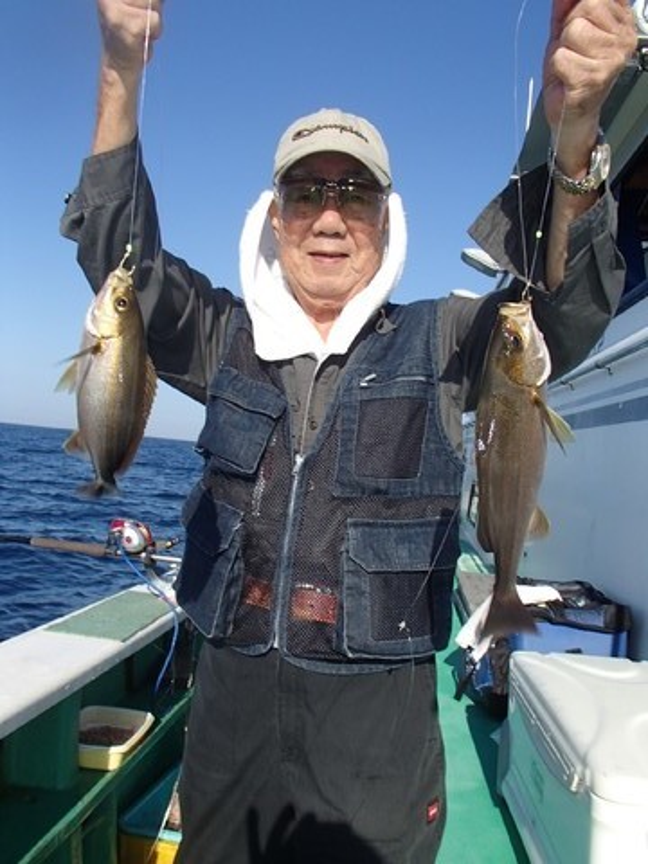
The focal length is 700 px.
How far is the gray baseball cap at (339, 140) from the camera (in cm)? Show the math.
Edge pixels: (274, 153), (389, 157)
Physical size ≈ 16.3 cm
Apparent size = √((389 − 274)² + (157 − 153)²) = 115 px
Distance from the camera = focal length × physical size ÷ apparent size = 700 × 16.3 ÷ 115 = 99.2 cm
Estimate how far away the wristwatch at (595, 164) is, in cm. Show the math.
Edge pixels: (553, 179), (611, 153)
Physical size ≈ 7.2 cm
Apparent size = √((611 − 553)² + (179 − 153)²) = 64 px
Distance from the camera = focal length × physical size ÷ apparent size = 700 × 7.2 ÷ 64 = 78.8 cm
